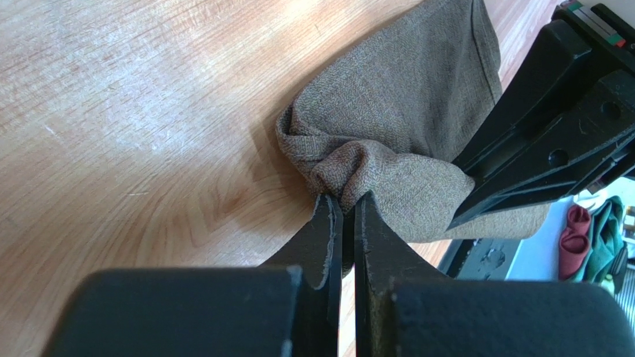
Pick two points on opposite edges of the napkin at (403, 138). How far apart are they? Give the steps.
True size ~ 10.7 cm
Edges: (372, 34), (434, 241)
Size in the image = sqrt((434 - 372)**2 + (241 - 34)**2) = 216 px
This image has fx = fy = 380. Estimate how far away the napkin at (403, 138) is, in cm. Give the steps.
Distance from the camera = focal length * true size / size in the image = 380 * 10.7 / 216 = 18.8 cm
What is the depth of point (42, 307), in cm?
9.4
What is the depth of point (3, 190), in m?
0.085
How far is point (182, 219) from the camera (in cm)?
12.0
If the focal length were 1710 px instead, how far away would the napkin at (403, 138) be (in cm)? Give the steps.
Distance from the camera = focal length * true size / size in the image = 1710 * 10.7 / 216 = 84.7 cm
